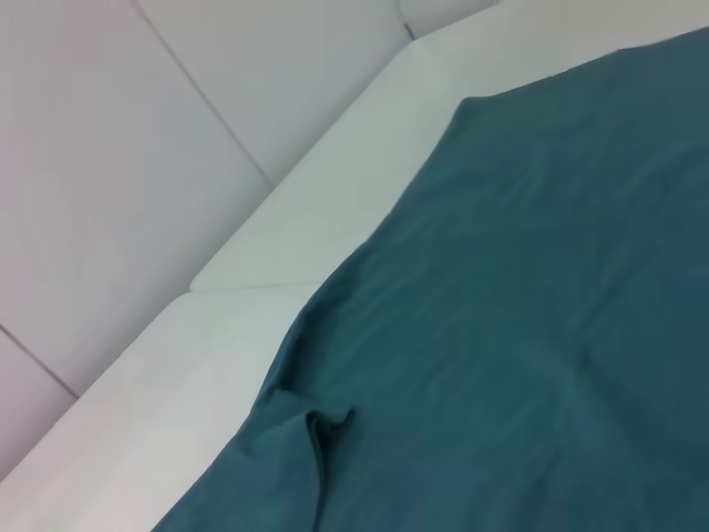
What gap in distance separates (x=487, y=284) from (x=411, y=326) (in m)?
0.06

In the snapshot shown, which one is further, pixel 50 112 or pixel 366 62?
pixel 366 62

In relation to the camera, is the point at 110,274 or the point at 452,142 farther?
the point at 110,274

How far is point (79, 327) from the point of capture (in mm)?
814

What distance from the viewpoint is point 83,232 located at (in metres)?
0.81

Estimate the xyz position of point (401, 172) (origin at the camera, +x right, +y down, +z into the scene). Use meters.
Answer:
(0.044, -0.105, 0.726)

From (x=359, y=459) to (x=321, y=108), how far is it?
0.73 m

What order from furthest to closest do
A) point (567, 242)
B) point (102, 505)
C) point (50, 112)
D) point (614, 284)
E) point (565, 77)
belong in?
point (50, 112), point (565, 77), point (102, 505), point (567, 242), point (614, 284)

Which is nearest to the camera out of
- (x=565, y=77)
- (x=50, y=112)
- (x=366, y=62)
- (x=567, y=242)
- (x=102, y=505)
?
(x=567, y=242)

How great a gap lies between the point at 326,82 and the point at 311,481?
75.8 cm

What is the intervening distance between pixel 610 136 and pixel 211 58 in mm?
588

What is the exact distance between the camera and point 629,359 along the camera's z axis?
1.143 ft

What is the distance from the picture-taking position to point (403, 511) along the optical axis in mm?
358

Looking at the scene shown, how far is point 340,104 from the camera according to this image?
1063 millimetres

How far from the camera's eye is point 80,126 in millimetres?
809

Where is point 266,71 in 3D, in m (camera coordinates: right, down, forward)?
(-0.137, -0.286, 0.976)

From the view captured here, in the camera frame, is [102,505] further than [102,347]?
No

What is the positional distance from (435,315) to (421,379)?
61 mm

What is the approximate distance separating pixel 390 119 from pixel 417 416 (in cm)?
55.9

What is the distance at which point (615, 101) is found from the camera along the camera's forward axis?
568mm

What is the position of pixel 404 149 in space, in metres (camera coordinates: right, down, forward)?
(0.051, -0.138, 0.772)

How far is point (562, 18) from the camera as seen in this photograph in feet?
2.63

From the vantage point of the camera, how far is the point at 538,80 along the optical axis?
27.32 inches
